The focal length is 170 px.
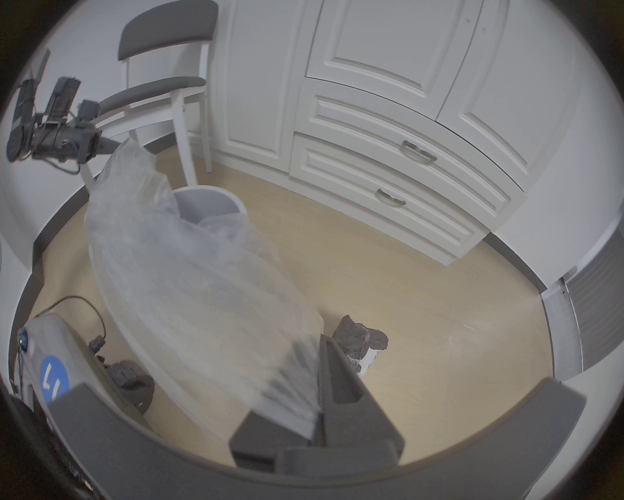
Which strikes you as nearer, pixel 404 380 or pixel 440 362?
pixel 404 380

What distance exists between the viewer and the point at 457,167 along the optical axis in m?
0.36

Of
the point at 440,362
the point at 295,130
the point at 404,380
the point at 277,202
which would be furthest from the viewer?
the point at 277,202

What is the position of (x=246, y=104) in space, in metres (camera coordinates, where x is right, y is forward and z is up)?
(-0.246, 0.487, 0.548)

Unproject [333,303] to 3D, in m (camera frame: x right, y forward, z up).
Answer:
(0.058, 0.447, -0.145)

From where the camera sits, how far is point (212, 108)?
533 millimetres

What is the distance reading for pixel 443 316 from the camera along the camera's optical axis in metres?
0.48

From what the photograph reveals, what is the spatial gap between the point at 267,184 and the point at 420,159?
607 millimetres

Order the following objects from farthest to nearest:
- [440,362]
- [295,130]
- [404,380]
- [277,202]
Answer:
[277,202], [295,130], [440,362], [404,380]

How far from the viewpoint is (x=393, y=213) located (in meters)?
0.58

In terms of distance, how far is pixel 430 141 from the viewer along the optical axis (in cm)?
35.7

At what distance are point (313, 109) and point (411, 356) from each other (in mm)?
784

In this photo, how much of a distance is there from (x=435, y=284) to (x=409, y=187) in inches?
15.22

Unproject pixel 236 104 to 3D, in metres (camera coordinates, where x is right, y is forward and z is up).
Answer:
(-0.295, 0.496, 0.569)

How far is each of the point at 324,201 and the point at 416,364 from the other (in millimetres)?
658

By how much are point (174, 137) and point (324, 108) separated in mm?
1103

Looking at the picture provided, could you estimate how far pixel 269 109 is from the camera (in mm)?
480

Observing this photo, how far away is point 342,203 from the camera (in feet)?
2.16

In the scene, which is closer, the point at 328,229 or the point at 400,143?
the point at 400,143

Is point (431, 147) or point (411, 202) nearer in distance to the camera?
point (431, 147)

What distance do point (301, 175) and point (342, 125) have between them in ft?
0.81

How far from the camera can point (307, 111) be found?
439 millimetres

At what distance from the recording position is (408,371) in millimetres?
359
